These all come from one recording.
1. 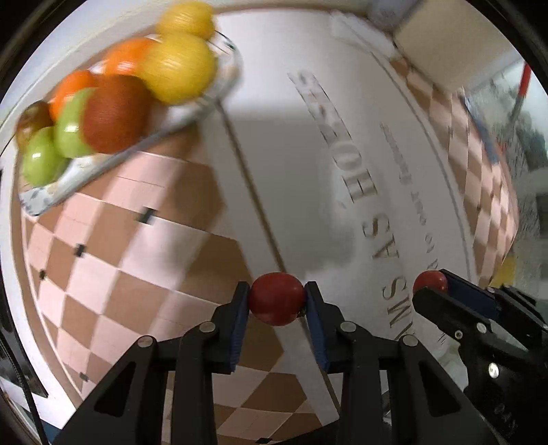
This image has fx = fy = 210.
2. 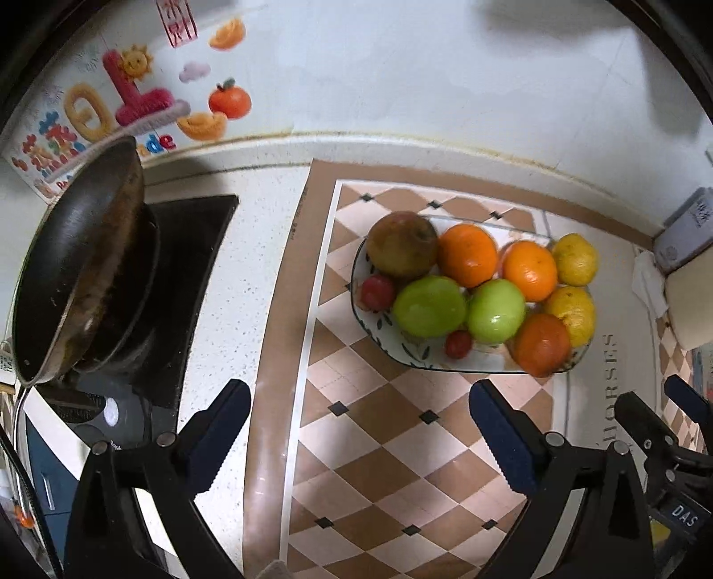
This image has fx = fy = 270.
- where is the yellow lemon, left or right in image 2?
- right
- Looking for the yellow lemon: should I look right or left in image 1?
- left
